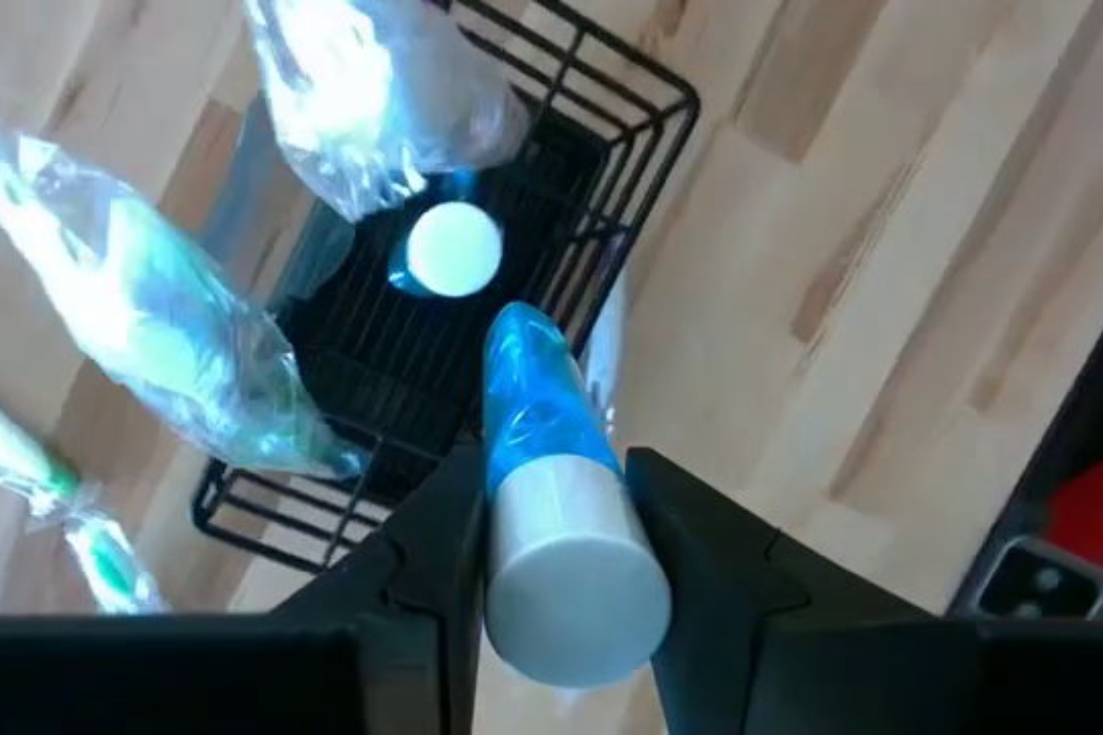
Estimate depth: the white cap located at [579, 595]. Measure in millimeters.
75 mm.
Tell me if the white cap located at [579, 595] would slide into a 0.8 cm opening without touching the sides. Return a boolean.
False
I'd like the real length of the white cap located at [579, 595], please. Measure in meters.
0.028 m.
